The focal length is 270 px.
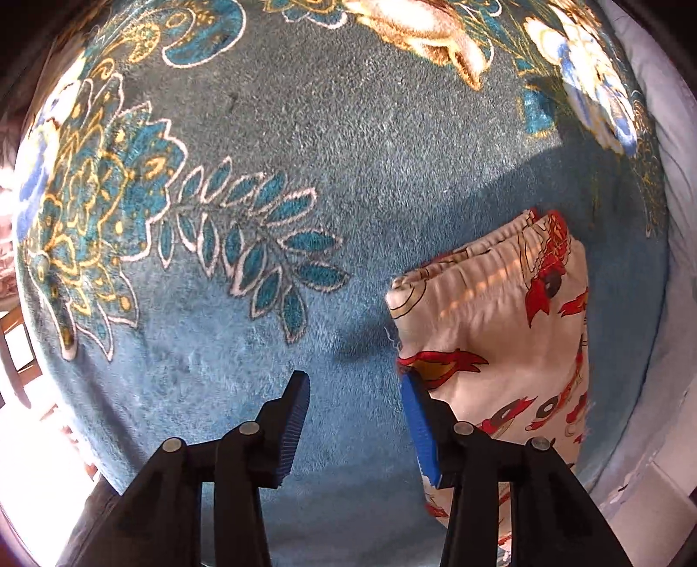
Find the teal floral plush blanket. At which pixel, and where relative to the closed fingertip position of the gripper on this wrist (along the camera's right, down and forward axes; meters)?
[261,130], offset (-0.041, -0.113, -0.030)

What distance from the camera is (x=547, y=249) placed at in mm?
112

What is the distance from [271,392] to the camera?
0.424 ft

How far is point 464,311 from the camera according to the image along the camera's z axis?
0.11 meters

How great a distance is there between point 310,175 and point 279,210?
0.02 meters

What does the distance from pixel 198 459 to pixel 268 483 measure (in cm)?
2.4

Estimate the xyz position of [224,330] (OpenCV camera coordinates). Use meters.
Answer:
(-0.062, 0.014, 0.120)

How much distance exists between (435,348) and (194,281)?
117mm

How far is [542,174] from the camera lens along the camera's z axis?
0.12m

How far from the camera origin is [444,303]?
110 millimetres

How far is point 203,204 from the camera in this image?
0.346 feet

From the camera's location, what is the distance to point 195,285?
0.11m

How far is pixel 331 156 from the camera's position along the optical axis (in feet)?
0.35

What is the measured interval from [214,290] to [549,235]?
0.572 feet

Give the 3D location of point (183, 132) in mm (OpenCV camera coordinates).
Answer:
(-83, -84, 94)
